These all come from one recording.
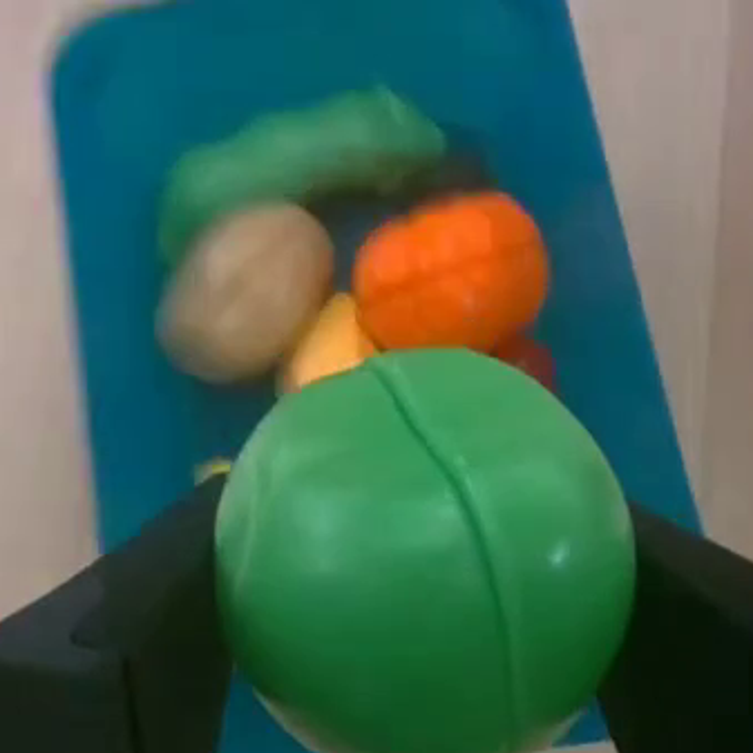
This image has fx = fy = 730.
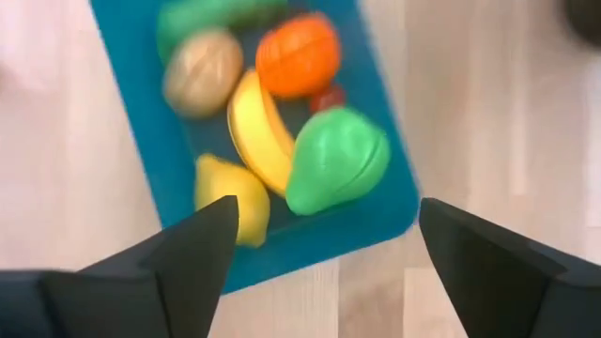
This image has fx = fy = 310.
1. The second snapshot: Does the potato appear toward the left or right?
left
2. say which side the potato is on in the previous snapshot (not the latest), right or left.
left
